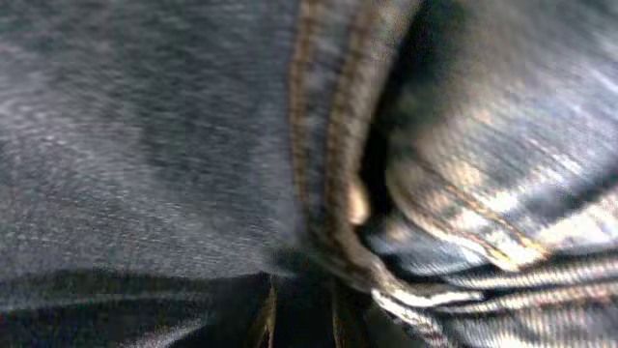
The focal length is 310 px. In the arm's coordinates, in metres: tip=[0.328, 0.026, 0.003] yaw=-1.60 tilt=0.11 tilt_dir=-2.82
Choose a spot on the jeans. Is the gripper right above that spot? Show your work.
Jeans: at (145, 145)
Going straight down, the gripper lands at: (305, 276)
Offset right in the picture ≈ -0.043 m
Offset up in the picture ≈ 0.041 m
Picture right, in the arm's axes = (cos(yaw), sin(yaw)) = (cos(-1.60), sin(-1.60)) = (-0.029, -1.000)
Picture up, in the arm's axes = (-sin(yaw), cos(yaw)) = (1.000, -0.029)
Move = offset right × picture right + offset up × picture up = -0.043 × (-0.029, -1.000) + 0.041 × (1.000, -0.029) = (0.042, 0.042) m
Goal = tip + move = (0.328, 0.026) + (0.042, 0.042) = (0.370, 0.068) m
Distance to move = √(0.042² + 0.042²) = 0.059 m
Lined up (within 0.02 m)? 0.059 ≥ 0.02, so no
